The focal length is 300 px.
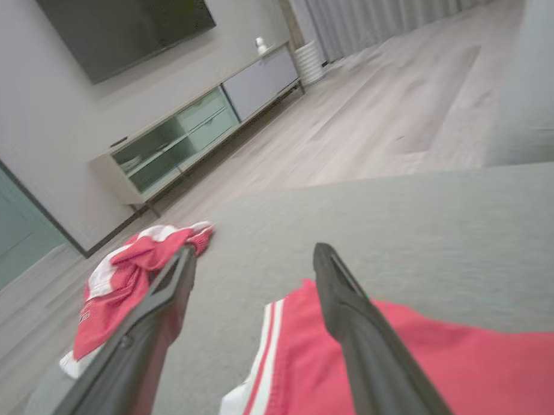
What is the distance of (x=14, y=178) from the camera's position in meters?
1.59

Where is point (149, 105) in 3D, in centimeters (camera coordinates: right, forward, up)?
(-94.8, 217.2, 75.9)

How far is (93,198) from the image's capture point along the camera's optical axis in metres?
1.90

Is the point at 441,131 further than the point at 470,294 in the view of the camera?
Yes

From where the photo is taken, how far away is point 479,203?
26.1 cm

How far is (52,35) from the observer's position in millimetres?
1725

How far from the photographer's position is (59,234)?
1.77m

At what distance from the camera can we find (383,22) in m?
3.27

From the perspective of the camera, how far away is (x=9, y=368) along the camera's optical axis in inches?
46.22

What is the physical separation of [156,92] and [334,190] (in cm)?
222.4

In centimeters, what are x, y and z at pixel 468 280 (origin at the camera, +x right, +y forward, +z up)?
(12.5, 19.9, -4.8)

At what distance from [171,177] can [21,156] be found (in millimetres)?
872

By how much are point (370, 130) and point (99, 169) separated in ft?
5.39

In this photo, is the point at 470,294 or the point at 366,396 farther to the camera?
the point at 470,294

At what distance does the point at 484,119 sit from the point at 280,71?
6.374ft

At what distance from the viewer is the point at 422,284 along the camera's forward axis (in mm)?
211

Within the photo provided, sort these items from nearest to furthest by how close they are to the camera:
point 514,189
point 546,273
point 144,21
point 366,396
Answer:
point 366,396 → point 546,273 → point 514,189 → point 144,21
